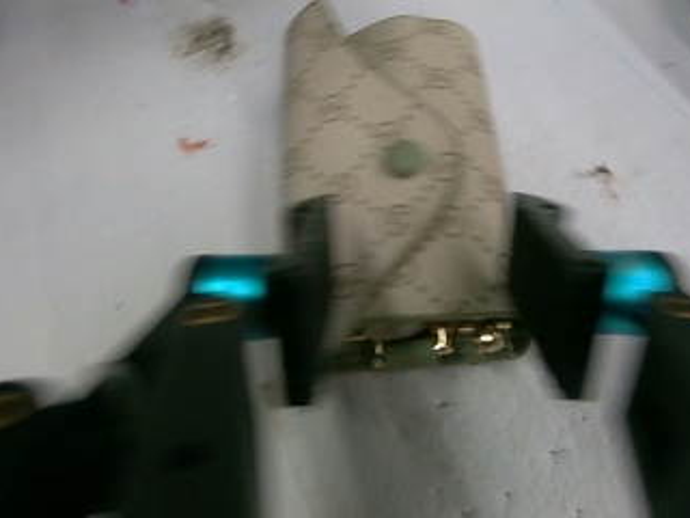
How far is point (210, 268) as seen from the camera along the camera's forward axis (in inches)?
3.40

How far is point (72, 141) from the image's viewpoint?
17.7cm

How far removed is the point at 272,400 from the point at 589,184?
0.114 m

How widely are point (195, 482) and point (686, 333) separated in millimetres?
66

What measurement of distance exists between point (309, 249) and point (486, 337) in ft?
0.166

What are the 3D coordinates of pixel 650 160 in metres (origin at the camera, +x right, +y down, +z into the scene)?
(0.098, -0.032, 0.142)

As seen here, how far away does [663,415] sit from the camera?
0.060 m

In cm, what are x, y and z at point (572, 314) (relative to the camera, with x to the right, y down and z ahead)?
(3.8, 0.9, 7.5)

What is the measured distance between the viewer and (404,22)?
0.147 meters

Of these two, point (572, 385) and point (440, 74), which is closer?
point (572, 385)

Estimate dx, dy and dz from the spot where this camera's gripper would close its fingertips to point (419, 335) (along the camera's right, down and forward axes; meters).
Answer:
(0.000, 0.012, 0.003)

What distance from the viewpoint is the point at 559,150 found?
0.149m

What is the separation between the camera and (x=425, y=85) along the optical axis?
0.134 m

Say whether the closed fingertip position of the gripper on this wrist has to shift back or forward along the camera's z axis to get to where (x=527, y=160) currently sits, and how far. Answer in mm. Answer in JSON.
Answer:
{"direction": "forward", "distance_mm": 37}

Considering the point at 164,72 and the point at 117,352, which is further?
the point at 164,72

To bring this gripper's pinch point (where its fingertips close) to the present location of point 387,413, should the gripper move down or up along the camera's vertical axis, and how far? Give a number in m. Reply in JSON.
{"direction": "down", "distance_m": 0.033}

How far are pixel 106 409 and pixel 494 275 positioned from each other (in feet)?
0.251

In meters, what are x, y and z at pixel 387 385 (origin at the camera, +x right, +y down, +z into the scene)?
(0.011, 0.033, 0.122)

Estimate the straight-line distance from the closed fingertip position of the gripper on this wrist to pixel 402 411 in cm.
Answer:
3.3

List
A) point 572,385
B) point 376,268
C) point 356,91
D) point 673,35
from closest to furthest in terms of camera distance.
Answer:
point 572,385 → point 376,268 → point 356,91 → point 673,35

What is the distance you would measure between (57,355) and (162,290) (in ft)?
0.108

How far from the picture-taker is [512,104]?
16.0cm

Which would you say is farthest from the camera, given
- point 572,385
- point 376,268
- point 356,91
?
point 356,91

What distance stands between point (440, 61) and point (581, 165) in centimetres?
5.6

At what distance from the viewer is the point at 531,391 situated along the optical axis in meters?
0.116

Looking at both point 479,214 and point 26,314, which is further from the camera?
point 26,314

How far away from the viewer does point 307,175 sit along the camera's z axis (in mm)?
115
